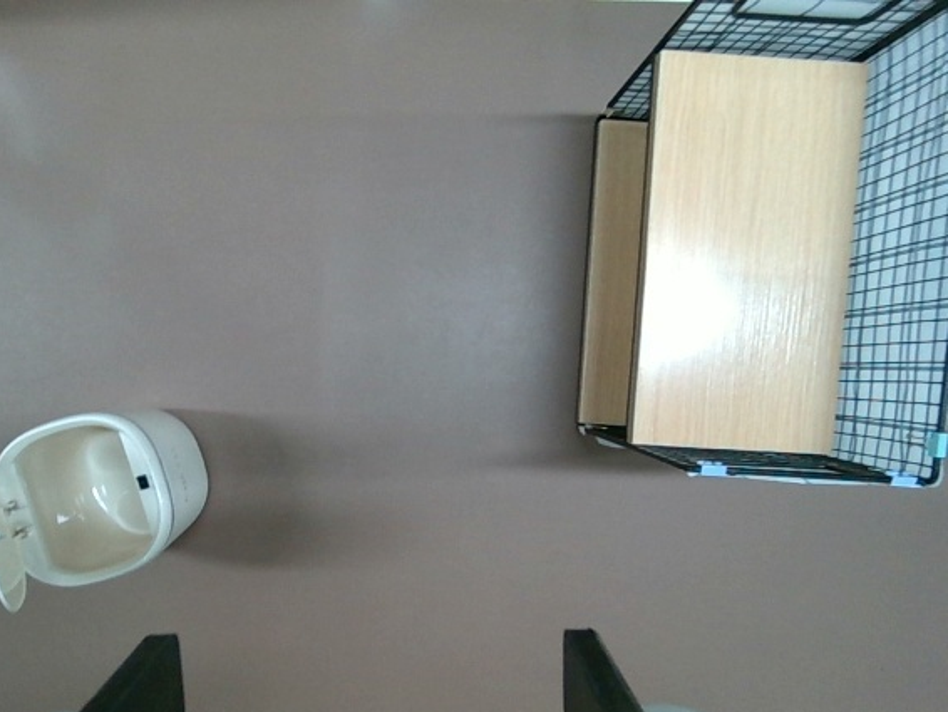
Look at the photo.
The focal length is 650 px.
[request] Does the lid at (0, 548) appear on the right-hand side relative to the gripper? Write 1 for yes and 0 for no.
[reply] 0
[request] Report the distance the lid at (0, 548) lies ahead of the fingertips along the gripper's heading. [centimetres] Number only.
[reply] 25.2
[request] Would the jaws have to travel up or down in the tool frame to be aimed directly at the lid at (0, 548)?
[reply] down
